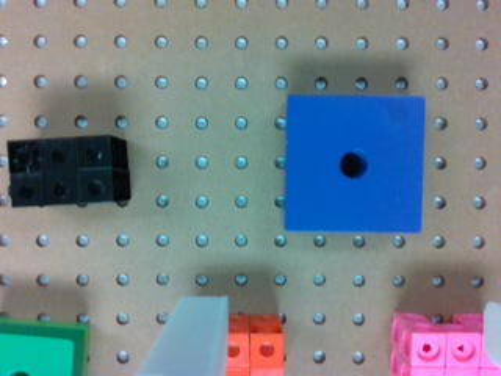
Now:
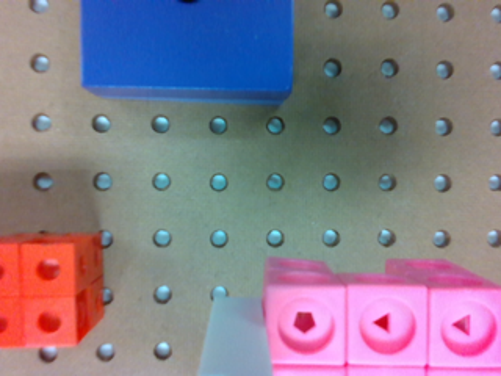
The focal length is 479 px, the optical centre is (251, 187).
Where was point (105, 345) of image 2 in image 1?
out of view
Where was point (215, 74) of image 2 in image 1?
[370, 222]
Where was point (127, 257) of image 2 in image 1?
[296, 331]
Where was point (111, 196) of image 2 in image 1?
[286, 290]
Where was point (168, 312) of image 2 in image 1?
[323, 369]
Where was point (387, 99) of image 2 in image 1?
[478, 224]
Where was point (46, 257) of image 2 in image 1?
[264, 342]
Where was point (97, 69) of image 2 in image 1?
[295, 220]
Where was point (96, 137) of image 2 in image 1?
[276, 250]
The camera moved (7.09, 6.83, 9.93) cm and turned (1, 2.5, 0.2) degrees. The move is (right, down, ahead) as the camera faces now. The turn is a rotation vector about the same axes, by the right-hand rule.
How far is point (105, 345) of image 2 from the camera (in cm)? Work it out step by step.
Match in image 1: out of view, so can't triangulate
Depth by eye ≈ 21.6 cm
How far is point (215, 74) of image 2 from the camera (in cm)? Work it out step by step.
Match in image 1: (370, 222)
Lens distortion: small
Corrected for the turn = (370, 222) rotated by (-1, -2.5, -0.2) degrees = (348, 230)
Disparity in y = 230 - 74 = 156 px
Pixels from centre = 230 - 187 = 43 px
Depth = (focal length × move down - pixels from centre × move ahead) / disparity = (479 × 6.83 - 43 × 9.93) / 156 = (3271.57 - 426.99) / 156 = 2844.58 / 156 = 18.2 cm
